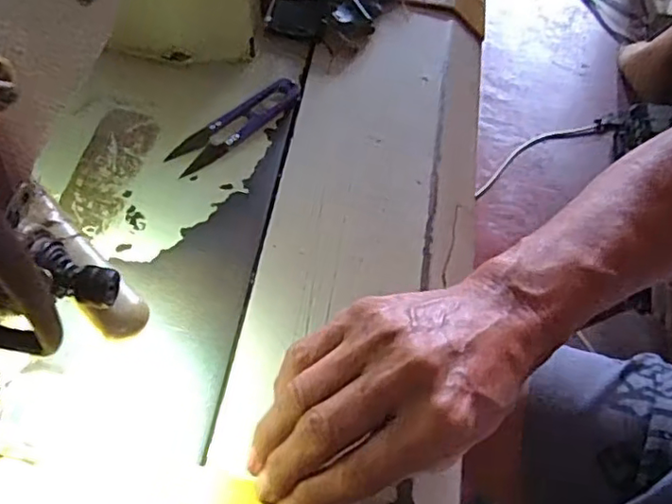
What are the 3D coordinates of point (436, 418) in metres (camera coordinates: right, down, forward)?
(0.038, 0.063, 0.236)

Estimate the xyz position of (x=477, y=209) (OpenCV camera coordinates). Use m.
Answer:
(0.310, -0.095, 1.330)

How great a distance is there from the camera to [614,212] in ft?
1.049

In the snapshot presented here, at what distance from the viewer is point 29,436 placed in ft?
0.919

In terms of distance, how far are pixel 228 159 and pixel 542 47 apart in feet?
4.958

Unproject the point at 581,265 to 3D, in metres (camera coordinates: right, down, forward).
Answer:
(0.122, 0.006, 0.305)

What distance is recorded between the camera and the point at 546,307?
0.292 meters

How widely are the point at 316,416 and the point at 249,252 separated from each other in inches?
4.76

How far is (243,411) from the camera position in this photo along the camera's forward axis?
0.297 metres

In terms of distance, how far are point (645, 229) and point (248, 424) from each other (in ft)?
0.745

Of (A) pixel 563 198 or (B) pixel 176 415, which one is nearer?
(B) pixel 176 415

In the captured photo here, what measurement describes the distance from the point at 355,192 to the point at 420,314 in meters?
0.123

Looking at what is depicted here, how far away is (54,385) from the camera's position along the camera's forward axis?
0.293 metres

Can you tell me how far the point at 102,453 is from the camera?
0.282m

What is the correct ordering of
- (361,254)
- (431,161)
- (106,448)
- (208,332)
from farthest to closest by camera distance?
(431,161) > (361,254) > (208,332) > (106,448)

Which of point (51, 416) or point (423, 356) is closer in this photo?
point (423, 356)

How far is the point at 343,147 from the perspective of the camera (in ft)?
1.265

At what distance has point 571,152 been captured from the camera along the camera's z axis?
142.8 centimetres

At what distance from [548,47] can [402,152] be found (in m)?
1.458

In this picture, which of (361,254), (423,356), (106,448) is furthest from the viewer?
(361,254)

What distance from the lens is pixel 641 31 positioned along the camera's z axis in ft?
5.592

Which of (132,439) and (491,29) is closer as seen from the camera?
(132,439)
